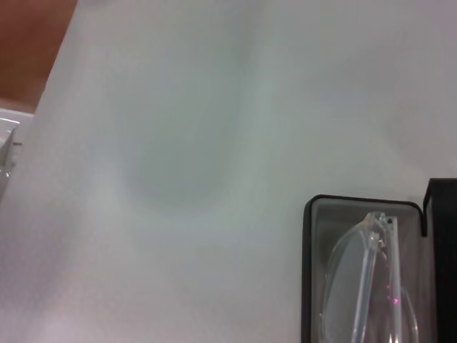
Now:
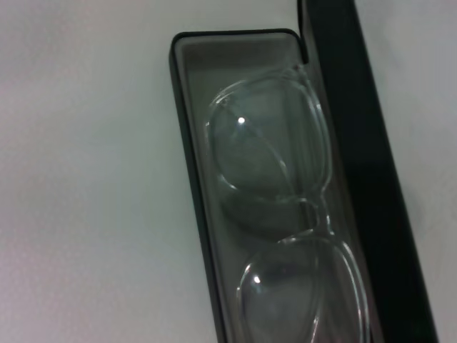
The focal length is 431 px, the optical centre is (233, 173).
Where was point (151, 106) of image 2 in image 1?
[283, 238]
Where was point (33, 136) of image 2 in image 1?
[191, 250]
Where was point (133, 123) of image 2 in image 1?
[265, 251]
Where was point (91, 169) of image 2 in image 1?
[228, 285]
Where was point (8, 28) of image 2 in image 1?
[189, 161]
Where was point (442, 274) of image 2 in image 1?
out of view
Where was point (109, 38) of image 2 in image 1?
[260, 177]
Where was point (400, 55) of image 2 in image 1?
out of view
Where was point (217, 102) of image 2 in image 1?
[338, 247]
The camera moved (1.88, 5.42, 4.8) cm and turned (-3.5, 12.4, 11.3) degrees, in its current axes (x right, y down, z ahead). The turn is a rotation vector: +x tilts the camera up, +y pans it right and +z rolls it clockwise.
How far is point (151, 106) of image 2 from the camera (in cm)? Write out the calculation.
Match in image 1: (283, 238)
Lens distortion: small
Corrected for the turn = (283, 238) rotated by (3.5, -12.4, -11.3) degrees = (199, 209)
Shift in y = 209 − 106 = 103 px
Pixels from centre = 209 − 173 = 36 px
Depth = (focal length × move down − pixels from centre × move ahead) / shift = (431 × 5.42 − 36 × 4.8) / 103 = (2336.02 − 172.8) / 103 = 2163.22 / 103 = 21.0 cm
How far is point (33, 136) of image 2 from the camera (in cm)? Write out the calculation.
Match in image 1: (191, 250)
Lens distortion: small
Corrected for the turn = (191, 250) rotated by (3.5, -12.4, -11.3) degrees = (109, 242)
Shift in y = 242 − 136 = 106 px
Pixels from centre = 242 − 173 = 69 px
Depth = (focal length × move down − pixels from centre × move ahead) / shift = (431 × 5.42 − 69 × 4.8) / 106 = (2336.02 − 331.2) / 106 = 2004.82 / 106 = 18.9 cm
